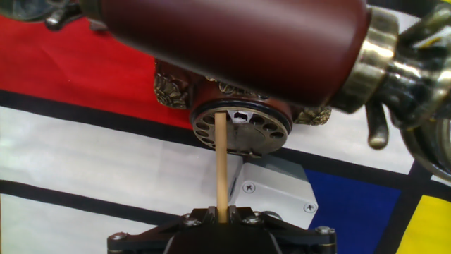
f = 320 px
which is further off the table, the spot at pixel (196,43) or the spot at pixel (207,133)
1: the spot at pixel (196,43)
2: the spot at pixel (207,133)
1: the spot at pixel (196,43)
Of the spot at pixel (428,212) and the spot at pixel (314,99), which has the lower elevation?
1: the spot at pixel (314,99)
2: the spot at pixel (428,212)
2: the spot at pixel (428,212)
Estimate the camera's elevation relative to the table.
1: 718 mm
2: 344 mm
2: 344 mm
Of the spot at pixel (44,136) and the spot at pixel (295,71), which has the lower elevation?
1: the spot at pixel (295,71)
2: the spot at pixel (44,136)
2: the spot at pixel (44,136)
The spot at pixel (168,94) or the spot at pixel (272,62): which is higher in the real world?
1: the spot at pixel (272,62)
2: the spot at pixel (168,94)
1: the spot at pixel (272,62)
